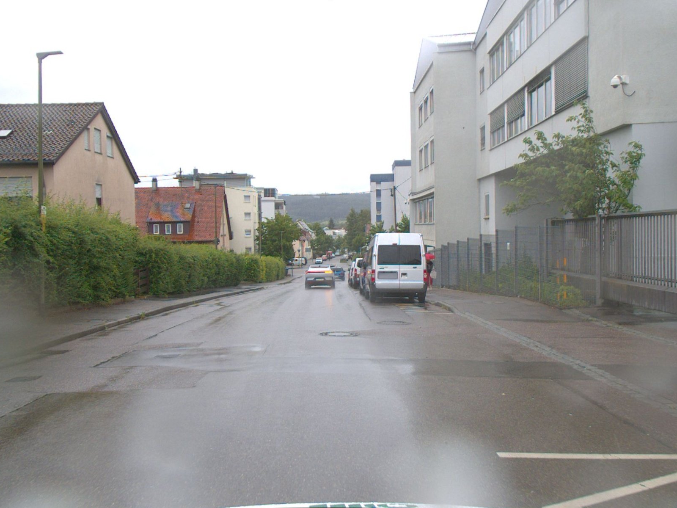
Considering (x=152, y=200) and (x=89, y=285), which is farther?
(x=152, y=200)

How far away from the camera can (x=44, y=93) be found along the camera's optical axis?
1664cm

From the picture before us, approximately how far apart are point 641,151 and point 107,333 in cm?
1575

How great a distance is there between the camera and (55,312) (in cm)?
1788

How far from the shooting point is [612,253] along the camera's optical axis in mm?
17412

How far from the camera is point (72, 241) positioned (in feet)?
59.2

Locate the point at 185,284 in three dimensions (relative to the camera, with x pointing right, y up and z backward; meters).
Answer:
(-7.07, -1.35, -31.45)

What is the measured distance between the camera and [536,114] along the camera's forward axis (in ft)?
99.2

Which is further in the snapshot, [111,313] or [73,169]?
[73,169]

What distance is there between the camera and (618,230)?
16985mm

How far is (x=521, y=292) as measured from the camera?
70.0ft

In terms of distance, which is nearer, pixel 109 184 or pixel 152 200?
pixel 109 184

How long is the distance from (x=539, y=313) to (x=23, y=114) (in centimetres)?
2652

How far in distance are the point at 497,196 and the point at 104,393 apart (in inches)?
1359

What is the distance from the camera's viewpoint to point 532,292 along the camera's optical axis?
2020cm

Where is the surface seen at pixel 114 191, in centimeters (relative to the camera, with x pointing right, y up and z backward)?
(-1161, 306, -3526)

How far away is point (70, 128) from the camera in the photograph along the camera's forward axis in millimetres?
30327

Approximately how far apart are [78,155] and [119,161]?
618cm

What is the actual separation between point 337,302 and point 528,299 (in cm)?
657

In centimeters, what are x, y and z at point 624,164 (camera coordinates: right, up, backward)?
(884, 263, -2124)

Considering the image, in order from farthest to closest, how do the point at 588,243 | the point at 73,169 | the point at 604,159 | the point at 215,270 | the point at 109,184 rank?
the point at 215,270 → the point at 109,184 → the point at 73,169 → the point at 604,159 → the point at 588,243

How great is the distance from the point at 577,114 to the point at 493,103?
14.2m

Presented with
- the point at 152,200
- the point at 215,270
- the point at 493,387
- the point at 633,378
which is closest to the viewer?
the point at 493,387
